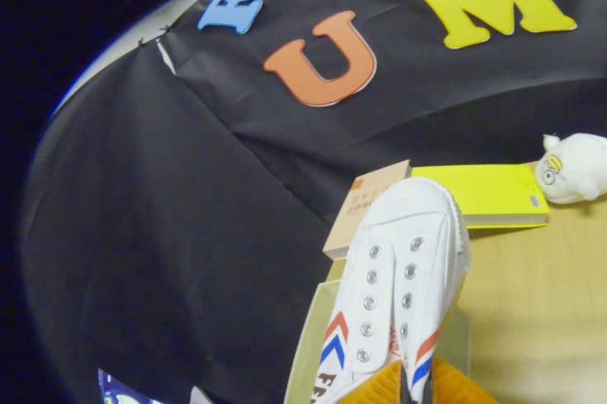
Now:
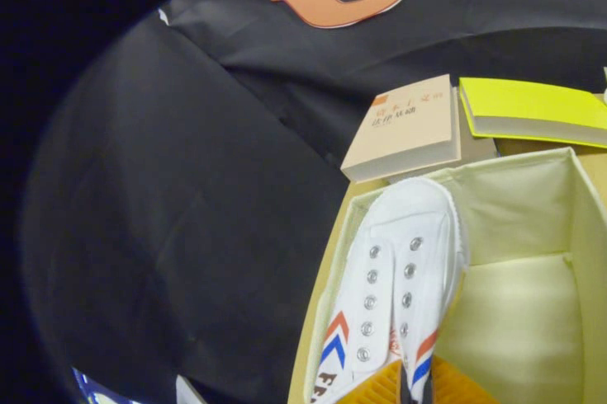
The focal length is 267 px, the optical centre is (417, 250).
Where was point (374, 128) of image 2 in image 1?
[347, 216]
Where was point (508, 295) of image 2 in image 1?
hidden
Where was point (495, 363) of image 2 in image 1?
hidden
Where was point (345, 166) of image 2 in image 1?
[326, 249]
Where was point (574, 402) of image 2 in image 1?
out of view
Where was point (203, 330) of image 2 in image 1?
[221, 352]
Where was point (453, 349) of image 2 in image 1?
hidden
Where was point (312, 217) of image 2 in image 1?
[313, 267]
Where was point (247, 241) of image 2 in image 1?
[260, 285]
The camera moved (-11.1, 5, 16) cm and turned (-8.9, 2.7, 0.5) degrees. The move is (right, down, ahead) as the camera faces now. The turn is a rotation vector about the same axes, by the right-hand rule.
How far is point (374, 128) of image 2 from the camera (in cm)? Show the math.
Same point in image 1: (347, 216)
Lens distortion: too large to triangulate
Estimated depth ~ 37.0 cm
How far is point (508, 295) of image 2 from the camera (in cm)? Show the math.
Same point in image 1: hidden, so can't triangulate
Estimated depth ~ 30.0 cm
